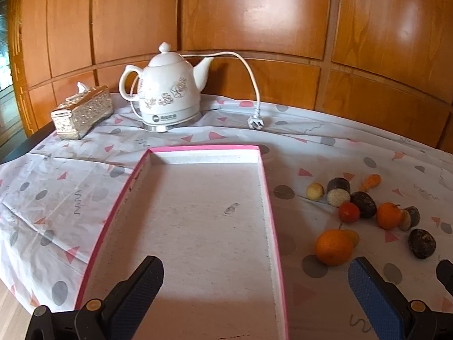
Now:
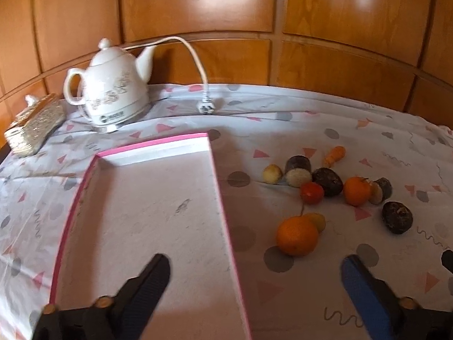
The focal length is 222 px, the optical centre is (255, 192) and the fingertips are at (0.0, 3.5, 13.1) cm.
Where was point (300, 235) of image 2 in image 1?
[338, 245]
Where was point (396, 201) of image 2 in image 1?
[422, 229]
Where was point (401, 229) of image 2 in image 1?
[424, 254]
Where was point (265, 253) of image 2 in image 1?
[303, 260]
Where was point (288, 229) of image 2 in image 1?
[327, 239]
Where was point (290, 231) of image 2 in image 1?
[329, 241]
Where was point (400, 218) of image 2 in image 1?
[425, 244]
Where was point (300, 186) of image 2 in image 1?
[339, 205]
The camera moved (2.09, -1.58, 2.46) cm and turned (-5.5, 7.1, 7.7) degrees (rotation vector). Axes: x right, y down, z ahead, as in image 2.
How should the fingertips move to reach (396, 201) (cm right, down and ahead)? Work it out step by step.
Same point in image 1: (422, 229)
Lens distortion: too large to triangulate
Depth ≈ 26.1 cm
Right of the camera ≈ 19.4 cm
Down from the camera ≈ 1.3 cm
Offset = (right, down, depth) − fingertips = (19.4, 1.3, 26.1) − (0.0, 3.5, 13.1) = (19.4, -2.2, 13.0) cm
Between the fingers? no
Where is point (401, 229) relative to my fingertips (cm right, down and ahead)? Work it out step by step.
Same point in image 1: (424, 254)
Lens distortion: too large to triangulate
Depth ≈ 23.5 cm
Right of the camera ≈ 18.5 cm
Down from the camera ≈ 4.6 cm
Offset = (right, down, depth) − fingertips = (18.5, 4.6, 23.5) − (0.0, 3.5, 13.1) = (18.5, 1.1, 10.4) cm
Between the fingers? no
